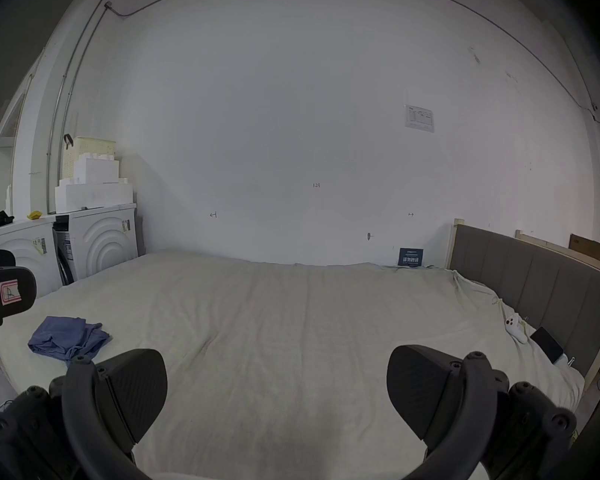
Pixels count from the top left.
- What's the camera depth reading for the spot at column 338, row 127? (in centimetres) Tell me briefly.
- The z-distance from the camera to the spot at column 338, row 127 is 116 cm.
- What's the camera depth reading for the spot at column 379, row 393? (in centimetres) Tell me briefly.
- The z-distance from the camera to the spot at column 379, row 393 is 36 cm.
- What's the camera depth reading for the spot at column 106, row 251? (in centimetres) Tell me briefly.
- The z-distance from the camera to the spot at column 106, row 251 is 92 cm.
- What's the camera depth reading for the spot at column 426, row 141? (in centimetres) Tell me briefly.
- The z-distance from the camera to the spot at column 426, row 141 is 114 cm.
